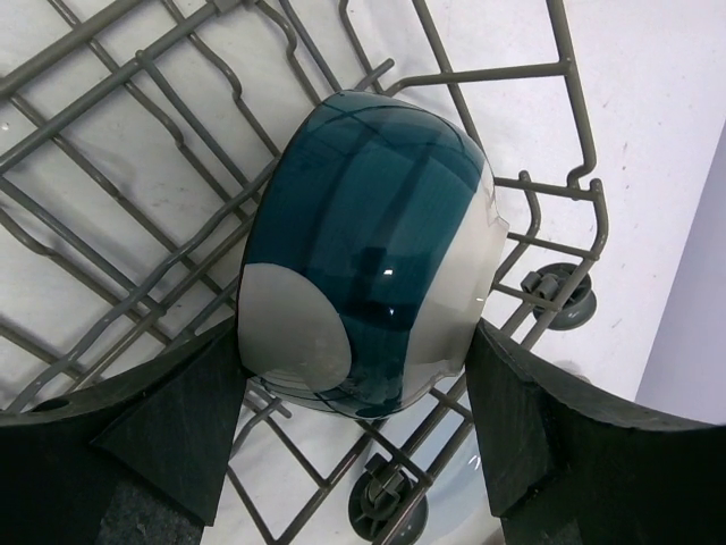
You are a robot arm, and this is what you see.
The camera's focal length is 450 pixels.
the depth at point x=225, y=223? Round it.
~18 centimeters
distance camera point x=389, y=290
Round it.
~11 centimeters
Is point x=81, y=148 less than 30 centimeters away from where the picture was taken? Yes or no?
Yes
Is point x=218, y=258 farther from the camera than point x=418, y=187, or is it the other way around?
Point x=218, y=258
depth of point x=77, y=210
Round it.
~15 centimeters
